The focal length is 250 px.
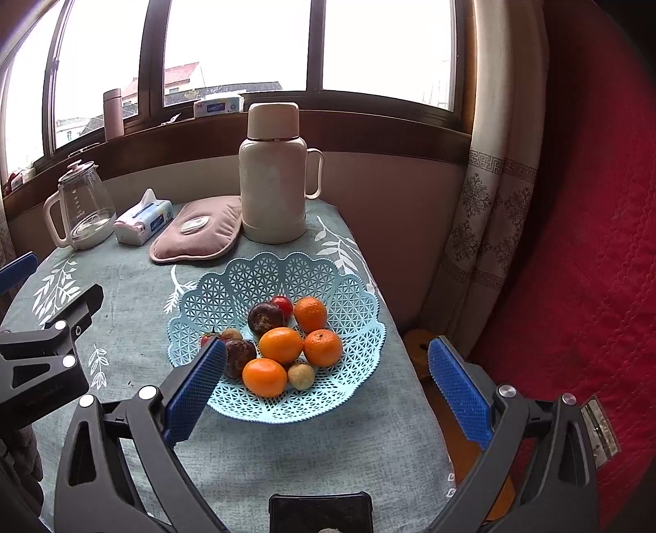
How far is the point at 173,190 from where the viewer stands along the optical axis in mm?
592

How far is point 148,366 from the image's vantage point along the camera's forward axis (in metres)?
0.22

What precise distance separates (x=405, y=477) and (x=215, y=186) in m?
0.72

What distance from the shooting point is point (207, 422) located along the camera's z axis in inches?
7.34

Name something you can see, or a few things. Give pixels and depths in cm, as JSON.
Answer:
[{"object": "smooth cream flask", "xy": [272, 180], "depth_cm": 38.9}, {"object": "tablecloth", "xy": [135, 287], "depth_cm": 32.2}, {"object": "patterned cream curtain", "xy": [492, 197], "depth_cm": 63.4}]

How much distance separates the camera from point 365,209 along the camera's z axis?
0.76 metres

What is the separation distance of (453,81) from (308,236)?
80.2cm

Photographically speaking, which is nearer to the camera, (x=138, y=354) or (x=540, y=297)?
(x=138, y=354)

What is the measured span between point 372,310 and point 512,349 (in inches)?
32.57

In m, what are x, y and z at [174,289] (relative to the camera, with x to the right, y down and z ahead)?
(-0.223, 0.030, 0.325)

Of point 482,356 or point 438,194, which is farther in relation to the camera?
point 482,356

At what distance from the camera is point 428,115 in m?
0.71

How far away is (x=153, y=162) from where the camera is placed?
533 mm

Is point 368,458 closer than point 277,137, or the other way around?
point 368,458

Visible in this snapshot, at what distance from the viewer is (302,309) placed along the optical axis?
26.9cm

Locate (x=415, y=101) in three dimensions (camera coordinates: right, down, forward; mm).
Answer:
(312, -579, 690)

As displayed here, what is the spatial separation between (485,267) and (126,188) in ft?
3.88

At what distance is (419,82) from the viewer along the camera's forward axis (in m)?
0.65
